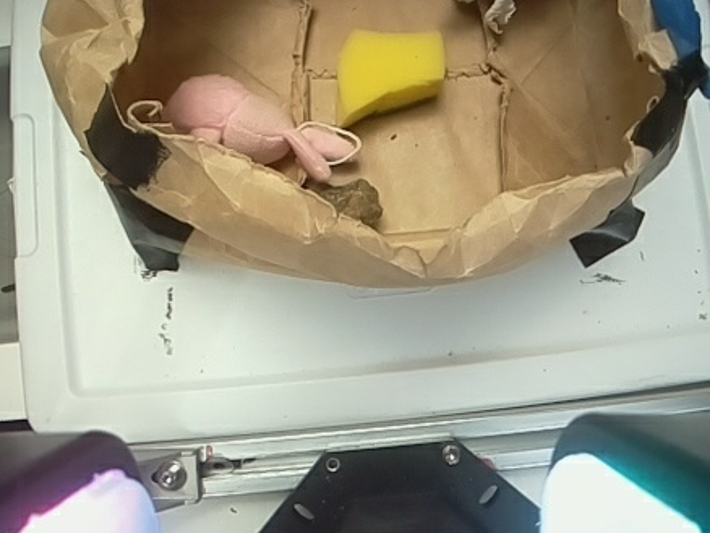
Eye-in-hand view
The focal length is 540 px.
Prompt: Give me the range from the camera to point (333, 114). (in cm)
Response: Close to 29.0cm.

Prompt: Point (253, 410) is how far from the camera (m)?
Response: It's roughly 0.276m from the lens.

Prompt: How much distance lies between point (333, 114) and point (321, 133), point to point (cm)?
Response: My estimate is 2.5cm.

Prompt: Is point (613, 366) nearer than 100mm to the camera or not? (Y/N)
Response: N

